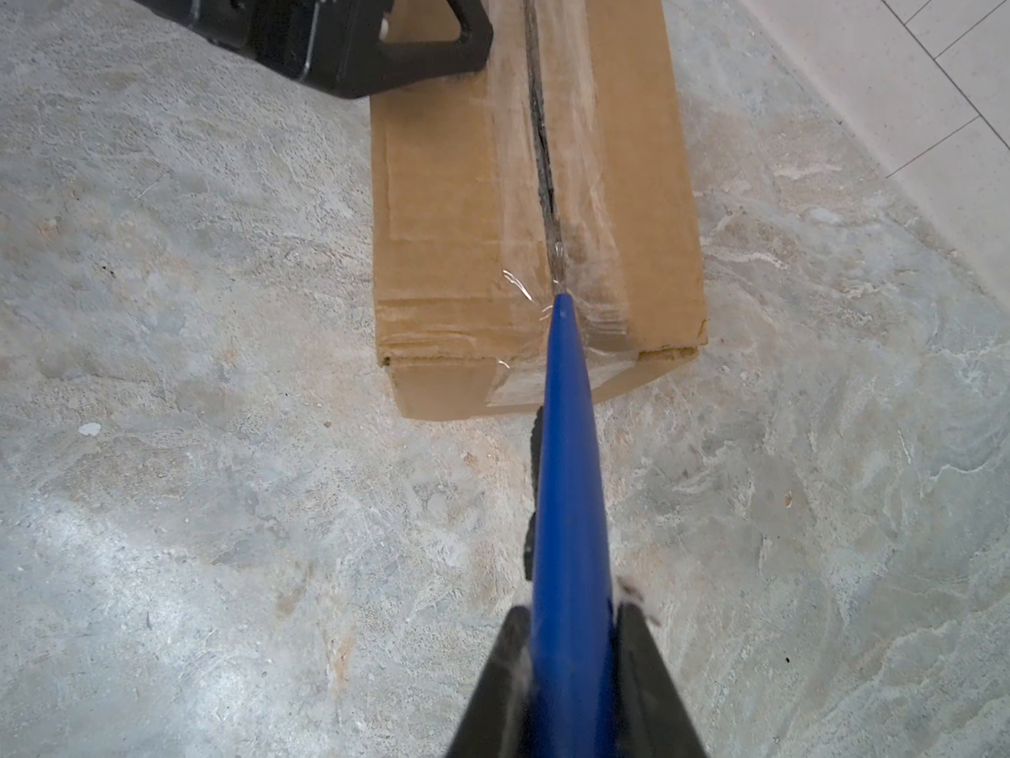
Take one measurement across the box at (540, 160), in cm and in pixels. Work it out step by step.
True size ≈ 12.6 cm
Opposite edges: (371, 172), (684, 151)
Size in the image = √((684 − 371)² + (172 − 151)²) = 314 px
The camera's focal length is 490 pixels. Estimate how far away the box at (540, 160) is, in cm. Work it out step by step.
Distance from the camera = focal length × true size ÷ size in the image = 490 × 12.6 ÷ 314 = 19.7 cm
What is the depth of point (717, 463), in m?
0.362
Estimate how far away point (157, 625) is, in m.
0.255
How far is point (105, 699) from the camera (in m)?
0.244
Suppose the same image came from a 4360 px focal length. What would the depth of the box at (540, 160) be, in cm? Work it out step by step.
Distance from the camera = focal length × true size ÷ size in the image = 4360 × 12.6 ÷ 314 = 175.0 cm
